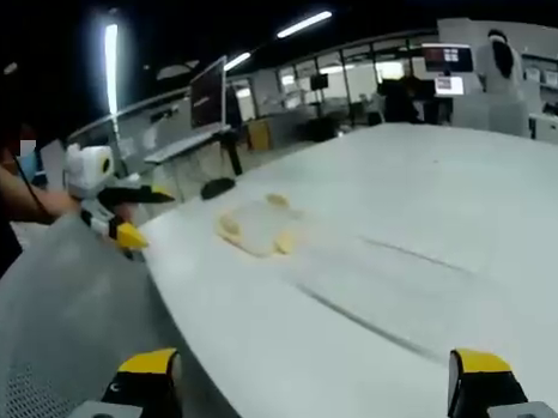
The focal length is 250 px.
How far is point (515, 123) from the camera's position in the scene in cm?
97.3

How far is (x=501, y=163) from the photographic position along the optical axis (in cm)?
43.3

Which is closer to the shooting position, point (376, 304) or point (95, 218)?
point (376, 304)

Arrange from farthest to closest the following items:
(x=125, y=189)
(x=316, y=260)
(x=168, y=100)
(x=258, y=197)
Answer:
(x=168, y=100) > (x=258, y=197) > (x=125, y=189) > (x=316, y=260)

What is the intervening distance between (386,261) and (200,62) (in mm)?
5523

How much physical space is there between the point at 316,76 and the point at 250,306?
4683 mm

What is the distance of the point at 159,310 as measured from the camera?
29.1 centimetres

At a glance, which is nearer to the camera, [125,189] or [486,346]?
[486,346]

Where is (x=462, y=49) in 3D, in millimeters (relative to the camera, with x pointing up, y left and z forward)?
(2037, -2089, 2012)

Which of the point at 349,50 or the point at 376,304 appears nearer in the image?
the point at 376,304

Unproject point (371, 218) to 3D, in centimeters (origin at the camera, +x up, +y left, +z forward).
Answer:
(-1.3, -13.2, 34.7)

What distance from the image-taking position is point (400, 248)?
0.269 metres

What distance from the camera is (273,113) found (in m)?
5.182

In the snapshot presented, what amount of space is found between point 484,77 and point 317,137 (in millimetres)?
3347

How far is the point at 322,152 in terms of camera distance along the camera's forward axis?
0.806 meters

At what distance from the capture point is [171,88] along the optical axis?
4.412 metres

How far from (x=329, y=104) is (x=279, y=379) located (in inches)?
212.90

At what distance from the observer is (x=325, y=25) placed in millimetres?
4209

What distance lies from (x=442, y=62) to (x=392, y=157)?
9.386 feet

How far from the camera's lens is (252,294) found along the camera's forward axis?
0.266m

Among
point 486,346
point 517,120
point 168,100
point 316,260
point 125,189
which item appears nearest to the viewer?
point 486,346

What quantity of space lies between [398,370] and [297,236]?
9.16 inches

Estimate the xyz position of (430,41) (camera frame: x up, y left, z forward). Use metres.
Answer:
(3.539, -2.858, 3.633)
